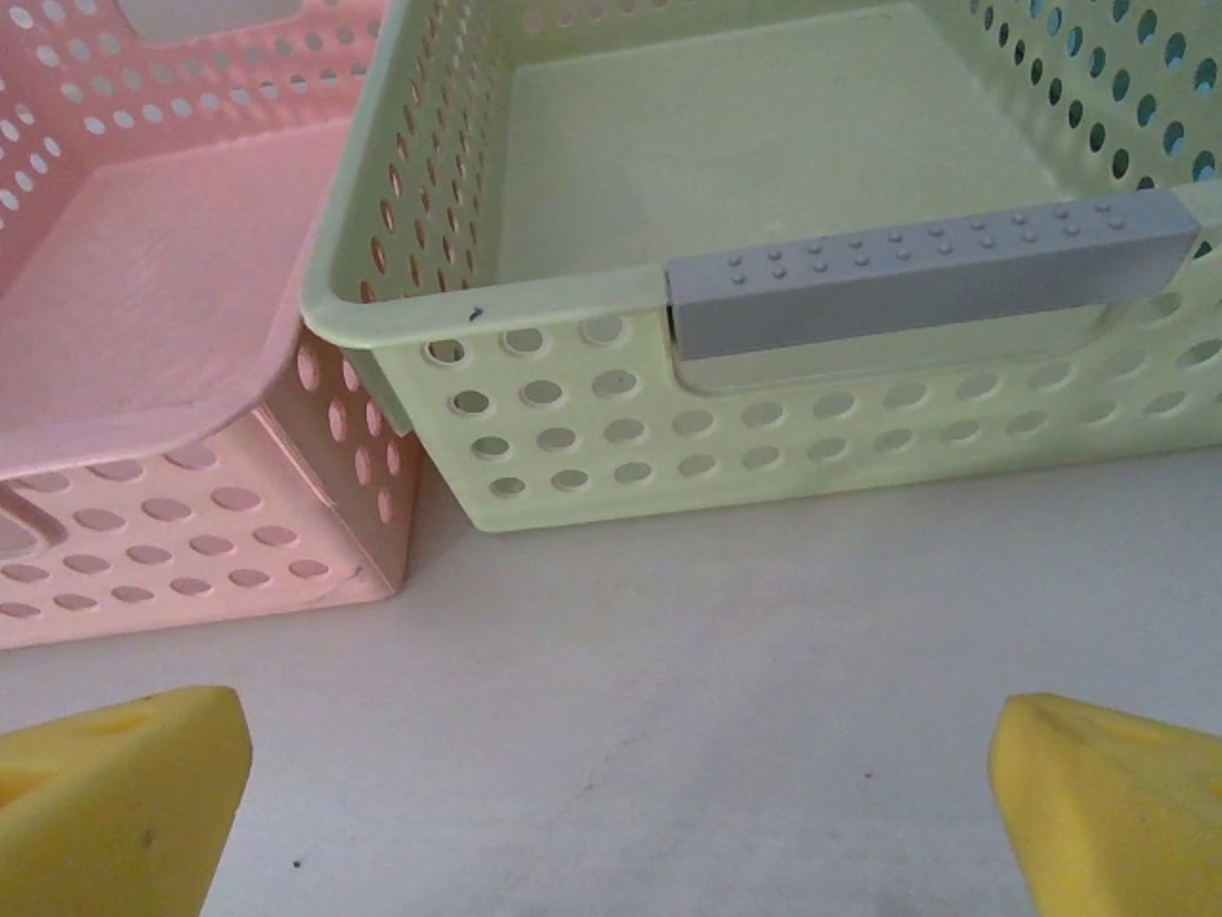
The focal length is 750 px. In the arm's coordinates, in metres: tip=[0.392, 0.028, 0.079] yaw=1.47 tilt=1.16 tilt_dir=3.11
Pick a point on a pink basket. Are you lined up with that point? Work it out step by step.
Pink basket: pixel (197, 476)
Going straight down, the gripper lands at: (666, 849)
Offset right in the picture ≈ -0.081 m
Offset up in the picture ≈ 0.051 m
Picture right, in the arm's axes = (cos(yaw), sin(yaw)) = (cos(1.47), sin(1.47)) = (0.101, 0.995)
Picture up, in the arm's axes = (-sin(yaw), cos(yaw)) = (-0.995, 0.101)
Move = offset right × picture right + offset up × picture up = -0.081 × (0.101, 0.995) + 0.051 × (-0.995, 0.101) = (-0.059, -0.075) m
Goal = tip + move = (0.392, 0.028) + (-0.059, -0.075) = (0.333, -0.047) m
Distance to move = √((-0.059)² + (-0.075)²) = 0.095 m
Lined up (within 0.02 m)? 0.095 ≥ 0.02, so no
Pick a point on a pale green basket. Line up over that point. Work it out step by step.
Pale green basket: pixel (545, 151)
Going straight down, the gripper lands at: (666, 849)
Offset right in the picture ≈ -0.039 m
Offset up in the picture ≈ 0.254 m
Picture right, in the arm's axes = (cos(yaw), sin(yaw)) = (cos(1.47), sin(1.47)) = (0.101, 0.995)
Picture up, in the arm's axes = (-sin(yaw), cos(yaw)) = (-0.995, 0.101)
Move = offset right × picture right + offset up × picture up = -0.039 × (0.101, 0.995) + 0.254 × (-0.995, 0.101) = (-0.257, -0.013) m
Goal = tip + move = (0.392, 0.028) + (-0.257, -0.013) = (0.135, 0.015) m
Distance to move = √((-0.257)² + (-0.013)²) = 0.257 m
Lined up to begin with (within 0.02 m)? 0.257 ≥ 0.02, so no
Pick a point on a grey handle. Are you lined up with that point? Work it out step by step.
Grey handle: pixel (1104, 249)
Going straight down, the gripper lands at: (666, 849)
Offset right in the picture ≈ 0.077 m
Offset up in the picture ≈ 0.065 m
Picture right, in the arm's axes = (cos(yaw), sin(yaw)) = (cos(1.47), sin(1.47)) = (0.101, 0.995)
Picture up, in the arm's axes = (-sin(yaw), cos(yaw)) = (-0.995, 0.101)
Move = offset right × picture right + offset up × picture up = 0.077 × (0.101, 0.995) + 0.065 × (-0.995, 0.101) = (-0.057, 0.083) m
Goal = tip + move = (0.392, 0.028) + (-0.057, 0.083) = (0.335, 0.111) m
Distance to move = √((-0.057)² + 0.083²) = 0.101 m
Lined up (within 0.02 m)? 0.101 ≥ 0.02, so no
